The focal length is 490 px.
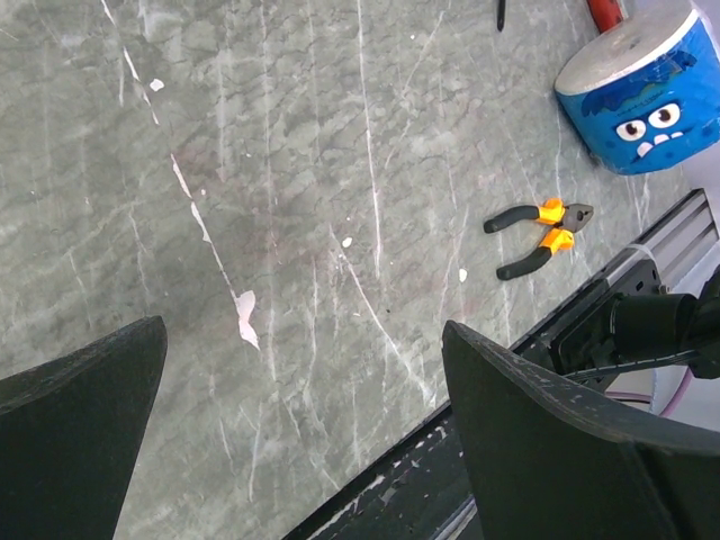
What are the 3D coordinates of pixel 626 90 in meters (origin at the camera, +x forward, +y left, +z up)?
(0.411, -0.215, 0.146)

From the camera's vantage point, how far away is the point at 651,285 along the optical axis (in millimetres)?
528

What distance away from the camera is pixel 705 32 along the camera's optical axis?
1.306 ft

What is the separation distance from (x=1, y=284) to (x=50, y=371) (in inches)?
5.73

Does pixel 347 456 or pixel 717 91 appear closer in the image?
pixel 347 456

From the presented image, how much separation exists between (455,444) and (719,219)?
1.735 ft

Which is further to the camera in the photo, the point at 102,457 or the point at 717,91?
the point at 717,91

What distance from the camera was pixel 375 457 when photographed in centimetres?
31.1

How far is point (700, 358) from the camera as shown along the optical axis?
406 millimetres

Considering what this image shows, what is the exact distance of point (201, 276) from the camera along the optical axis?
0.837ft

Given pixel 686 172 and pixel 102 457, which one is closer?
pixel 102 457

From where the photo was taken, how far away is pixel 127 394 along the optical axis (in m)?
0.116

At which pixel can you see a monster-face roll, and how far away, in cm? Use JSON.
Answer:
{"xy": [646, 90], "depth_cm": 40.5}

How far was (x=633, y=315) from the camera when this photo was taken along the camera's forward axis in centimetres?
45.2

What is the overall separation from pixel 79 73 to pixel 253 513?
0.806 ft

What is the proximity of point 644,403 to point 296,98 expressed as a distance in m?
0.446

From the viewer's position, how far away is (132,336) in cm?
11.9

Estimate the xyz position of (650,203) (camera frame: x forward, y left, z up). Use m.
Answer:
(0.567, -0.324, 0.075)
